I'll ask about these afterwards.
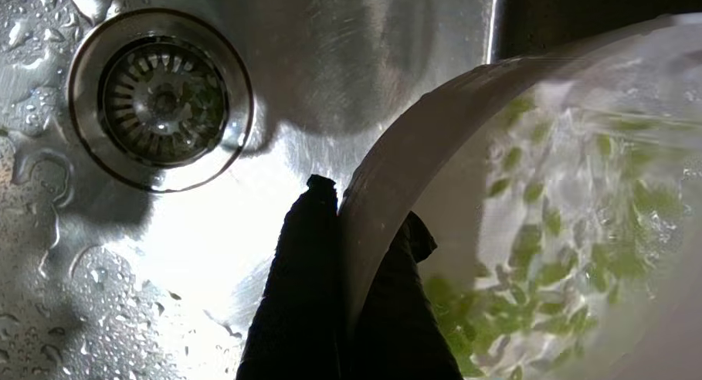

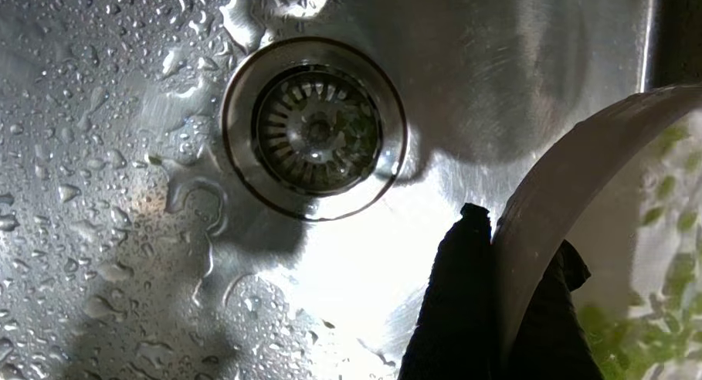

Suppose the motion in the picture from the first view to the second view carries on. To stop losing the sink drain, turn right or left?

right

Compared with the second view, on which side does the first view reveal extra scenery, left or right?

right

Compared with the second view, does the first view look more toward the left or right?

right

